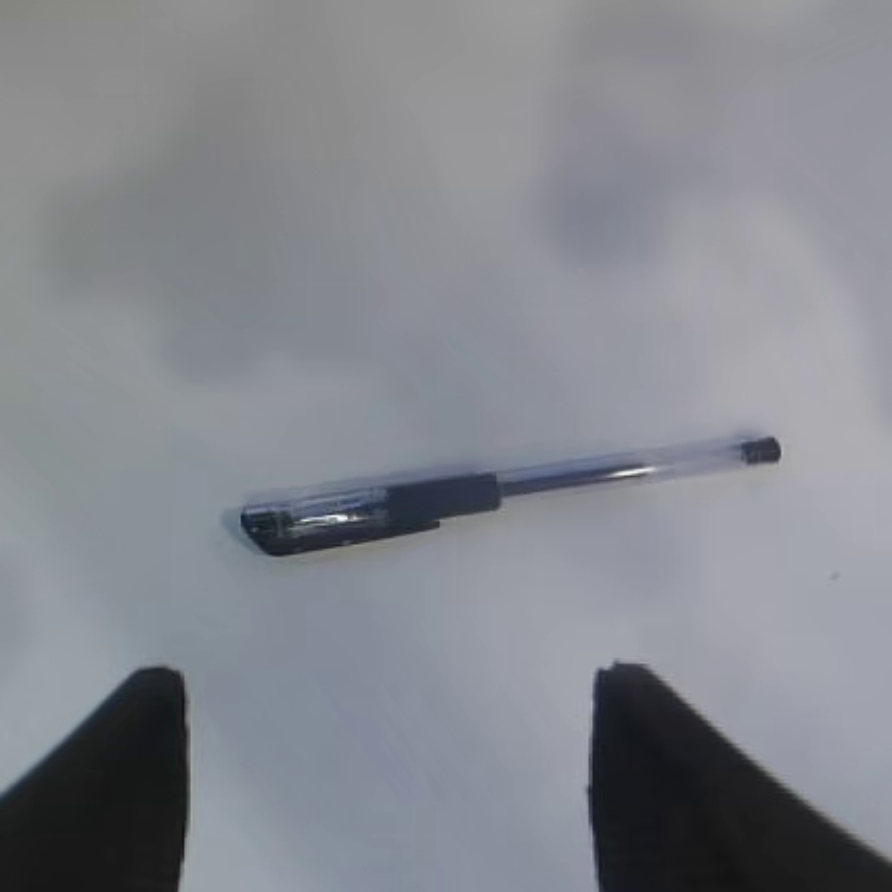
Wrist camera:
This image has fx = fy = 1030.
The side offset from the fingertips to the pen at pixel <323, 518> works out to 1.6 cm to the left.
Counting only the direction the gripper points, the pen at pixel <323, 518> is ahead of the jaw tips by 14.0 cm.
